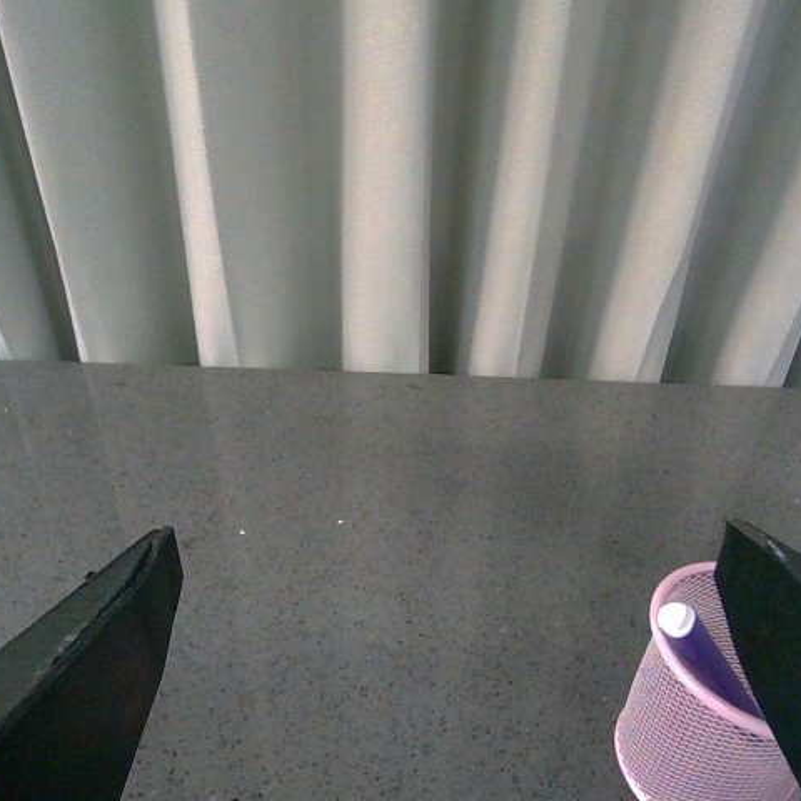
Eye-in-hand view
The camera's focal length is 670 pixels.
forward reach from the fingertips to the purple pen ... 0.106 m
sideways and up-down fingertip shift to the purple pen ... right 0.117 m; down 0.145 m
